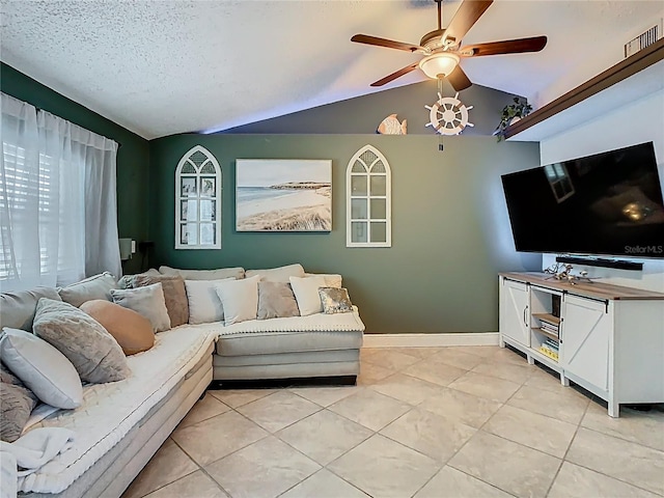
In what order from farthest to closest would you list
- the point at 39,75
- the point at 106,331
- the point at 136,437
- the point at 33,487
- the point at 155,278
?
the point at 155,278 → the point at 39,75 → the point at 106,331 → the point at 136,437 → the point at 33,487

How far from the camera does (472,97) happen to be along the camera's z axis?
4.45 metres

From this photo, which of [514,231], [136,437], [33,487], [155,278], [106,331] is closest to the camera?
[33,487]

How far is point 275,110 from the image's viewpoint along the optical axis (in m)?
4.09

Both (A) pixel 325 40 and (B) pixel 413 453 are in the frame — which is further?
(A) pixel 325 40

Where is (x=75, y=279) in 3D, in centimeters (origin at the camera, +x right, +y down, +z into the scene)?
(-199, 24, 285)

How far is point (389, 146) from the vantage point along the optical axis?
4191 mm

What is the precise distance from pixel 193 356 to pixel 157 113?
229cm

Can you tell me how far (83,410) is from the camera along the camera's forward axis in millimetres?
1623

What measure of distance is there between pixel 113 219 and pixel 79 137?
2.39 feet

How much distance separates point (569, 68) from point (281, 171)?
3.07 metres

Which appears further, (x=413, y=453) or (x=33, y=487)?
(x=413, y=453)

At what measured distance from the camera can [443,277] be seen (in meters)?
4.22

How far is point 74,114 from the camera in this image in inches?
114

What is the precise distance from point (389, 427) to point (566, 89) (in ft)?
12.0

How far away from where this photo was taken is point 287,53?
9.36ft

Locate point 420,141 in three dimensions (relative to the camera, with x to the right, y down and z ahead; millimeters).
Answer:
(1015, -1228, 4199)

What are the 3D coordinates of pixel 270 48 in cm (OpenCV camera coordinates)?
(-46, -148, 271)

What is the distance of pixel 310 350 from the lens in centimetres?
299

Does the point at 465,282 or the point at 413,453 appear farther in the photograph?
the point at 465,282

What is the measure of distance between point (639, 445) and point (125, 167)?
464cm

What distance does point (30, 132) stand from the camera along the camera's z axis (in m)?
2.40

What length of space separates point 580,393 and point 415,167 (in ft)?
8.71
